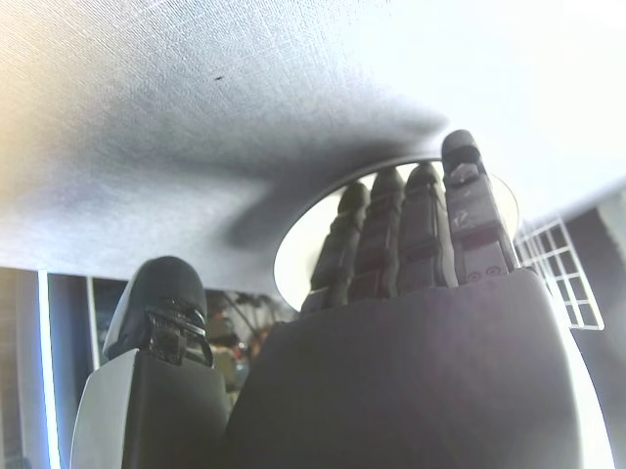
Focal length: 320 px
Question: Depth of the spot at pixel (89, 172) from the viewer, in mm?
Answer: 135 mm

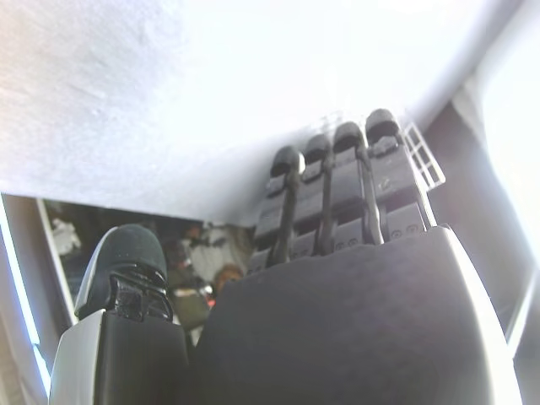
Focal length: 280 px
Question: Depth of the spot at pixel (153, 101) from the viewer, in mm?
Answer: 249 mm

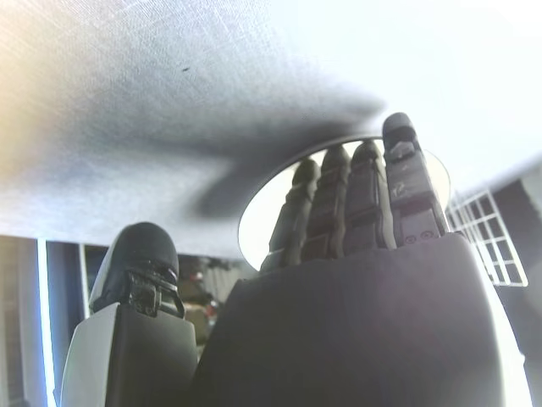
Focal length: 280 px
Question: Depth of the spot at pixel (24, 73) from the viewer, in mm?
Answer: 89 mm

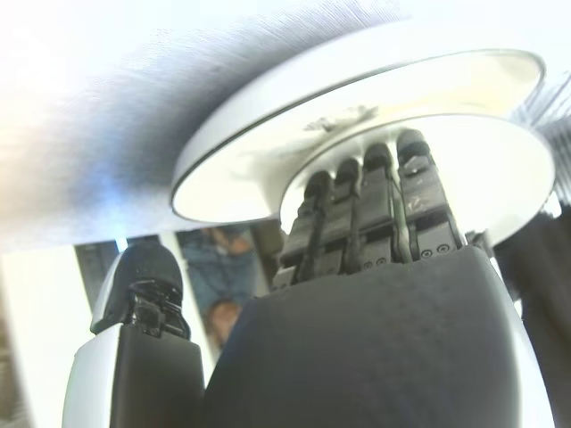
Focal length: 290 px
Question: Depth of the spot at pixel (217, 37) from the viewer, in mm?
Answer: 90 mm

